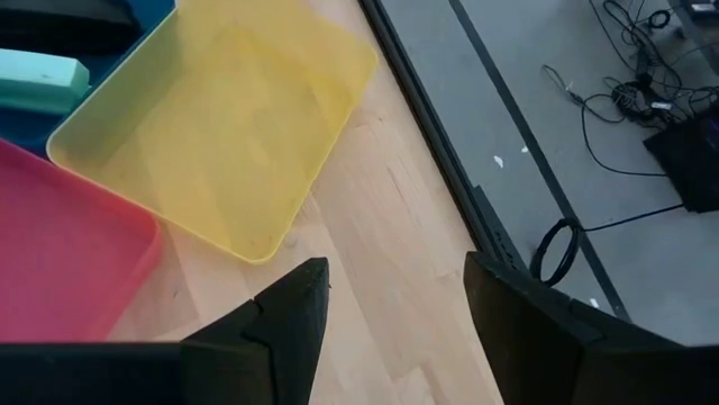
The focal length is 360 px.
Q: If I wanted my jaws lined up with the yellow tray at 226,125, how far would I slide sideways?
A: Left 152 millimetres.
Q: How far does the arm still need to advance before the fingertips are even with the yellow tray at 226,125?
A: 285 millimetres.
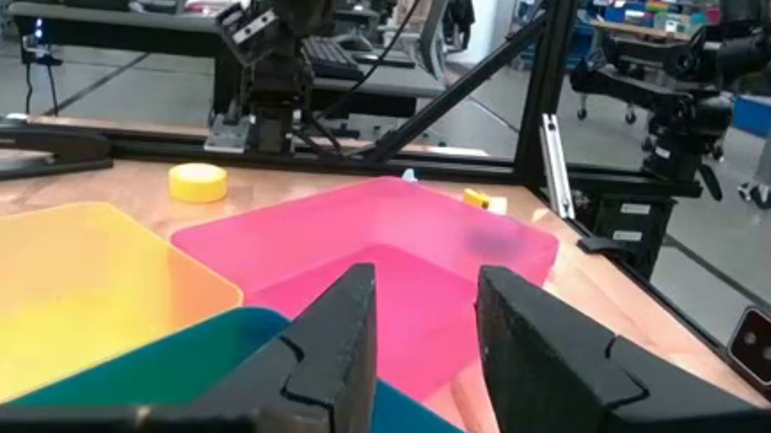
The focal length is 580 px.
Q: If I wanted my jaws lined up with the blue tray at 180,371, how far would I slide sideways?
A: Left 106 millimetres.
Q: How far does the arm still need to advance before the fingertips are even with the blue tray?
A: 144 millimetres.
